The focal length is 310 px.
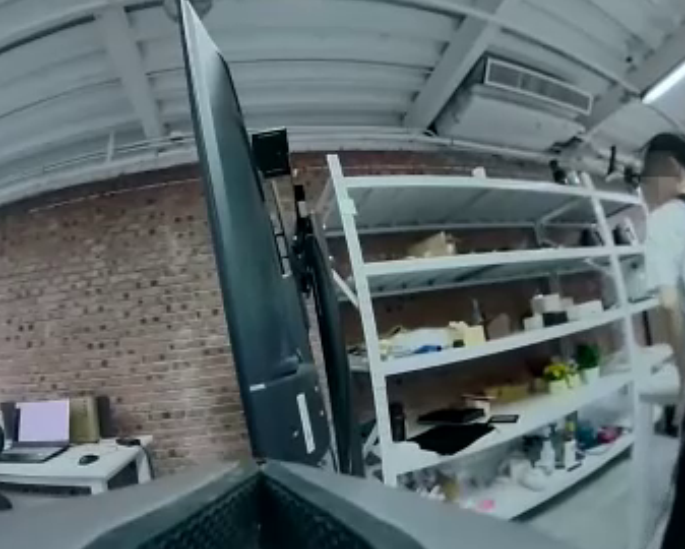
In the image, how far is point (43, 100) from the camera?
126.9 centimetres

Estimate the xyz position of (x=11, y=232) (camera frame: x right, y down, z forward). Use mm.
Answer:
(-2345, -408, 1413)

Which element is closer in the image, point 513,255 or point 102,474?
point 102,474

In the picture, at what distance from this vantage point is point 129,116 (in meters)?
1.745

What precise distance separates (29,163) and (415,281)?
3020 mm

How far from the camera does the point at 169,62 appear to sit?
4.928ft

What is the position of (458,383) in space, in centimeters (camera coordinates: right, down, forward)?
(78.9, 69.2, 197.8)

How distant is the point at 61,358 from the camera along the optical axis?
133.9cm

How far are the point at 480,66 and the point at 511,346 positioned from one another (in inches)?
69.98

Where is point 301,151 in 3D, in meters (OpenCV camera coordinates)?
(-0.270, -0.910, 2.212)

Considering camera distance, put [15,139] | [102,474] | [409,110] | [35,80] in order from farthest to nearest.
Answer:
[409,110], [15,139], [35,80], [102,474]

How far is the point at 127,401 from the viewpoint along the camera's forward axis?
55.43 inches

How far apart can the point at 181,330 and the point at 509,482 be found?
2.167m

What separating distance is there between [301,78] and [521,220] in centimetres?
197.9

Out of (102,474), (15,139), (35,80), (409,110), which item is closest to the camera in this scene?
(102,474)

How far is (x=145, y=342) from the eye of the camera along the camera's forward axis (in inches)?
60.63

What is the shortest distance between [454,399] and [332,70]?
2.322m

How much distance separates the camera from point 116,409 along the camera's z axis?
4.504ft

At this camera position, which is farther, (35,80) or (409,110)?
(409,110)

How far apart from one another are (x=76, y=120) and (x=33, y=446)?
215.2 centimetres

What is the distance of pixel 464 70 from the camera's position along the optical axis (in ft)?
6.368

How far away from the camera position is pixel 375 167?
2363mm

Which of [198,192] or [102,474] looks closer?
[102,474]
